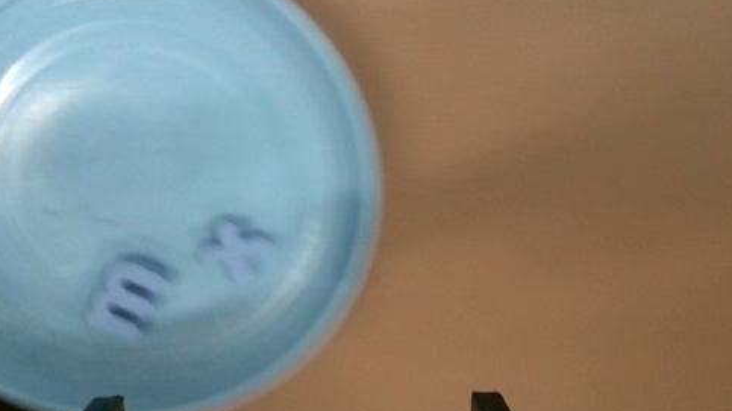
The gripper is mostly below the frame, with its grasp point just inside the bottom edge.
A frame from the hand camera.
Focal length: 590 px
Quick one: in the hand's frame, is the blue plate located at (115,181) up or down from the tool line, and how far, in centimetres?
Up: 5.4 cm

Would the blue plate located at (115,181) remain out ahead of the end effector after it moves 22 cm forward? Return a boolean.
False

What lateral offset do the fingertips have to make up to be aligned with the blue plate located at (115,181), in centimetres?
Left: 8.1 cm

